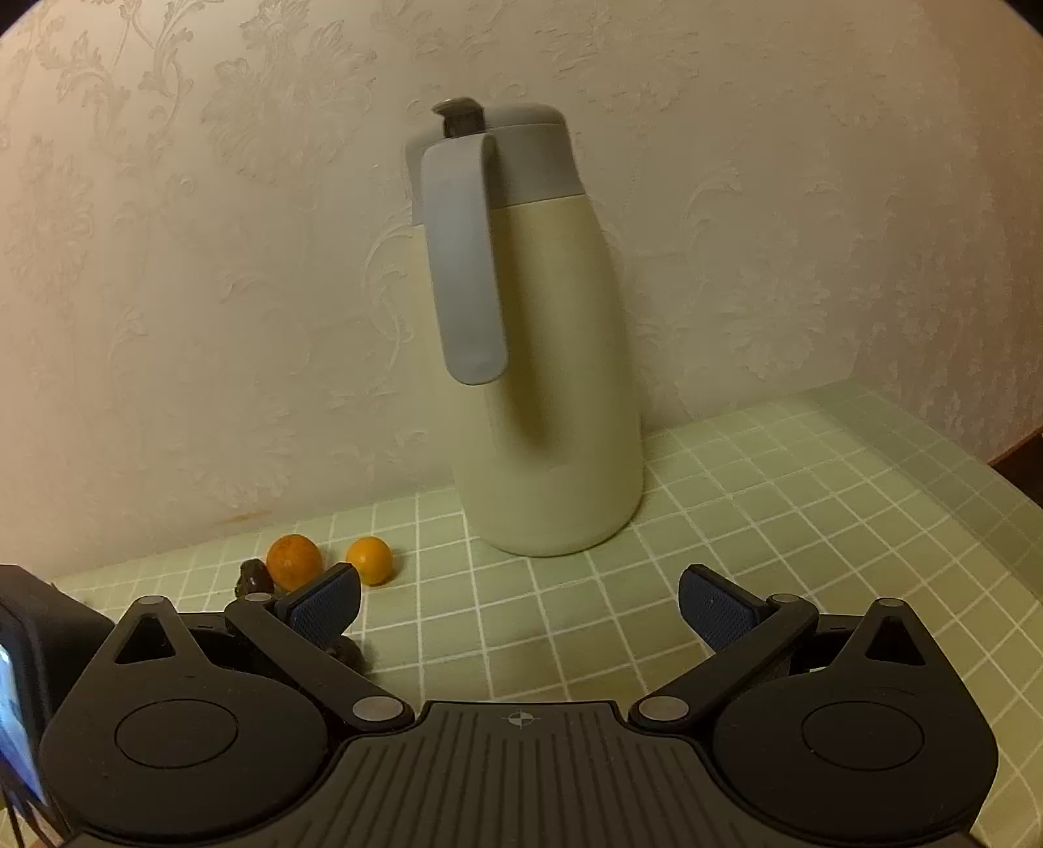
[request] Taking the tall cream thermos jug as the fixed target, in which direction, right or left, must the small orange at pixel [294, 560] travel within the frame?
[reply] Right
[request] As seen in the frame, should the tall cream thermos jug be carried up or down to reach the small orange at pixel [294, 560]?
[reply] Down
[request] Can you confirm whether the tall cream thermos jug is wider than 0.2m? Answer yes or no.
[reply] No
